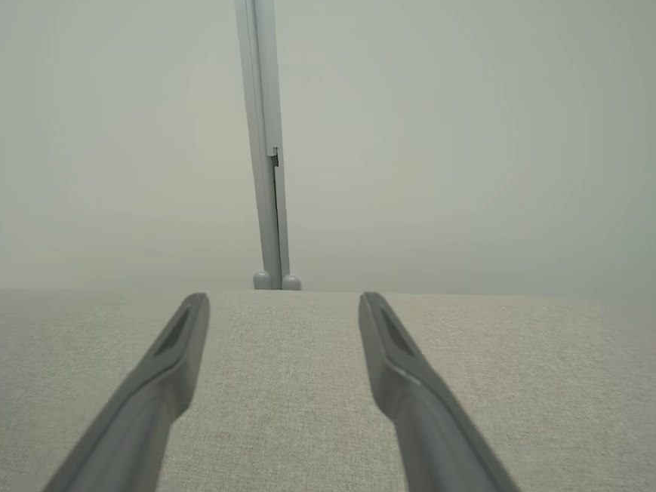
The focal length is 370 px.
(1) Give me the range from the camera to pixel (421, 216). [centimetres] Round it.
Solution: 71 cm
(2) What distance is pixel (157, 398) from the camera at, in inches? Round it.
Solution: 3 in
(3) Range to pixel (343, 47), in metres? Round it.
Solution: 0.61 m
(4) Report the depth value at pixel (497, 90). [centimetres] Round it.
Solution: 62 cm
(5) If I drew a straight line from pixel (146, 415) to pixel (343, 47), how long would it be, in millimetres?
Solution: 654 mm
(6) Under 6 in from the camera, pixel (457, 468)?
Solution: Yep
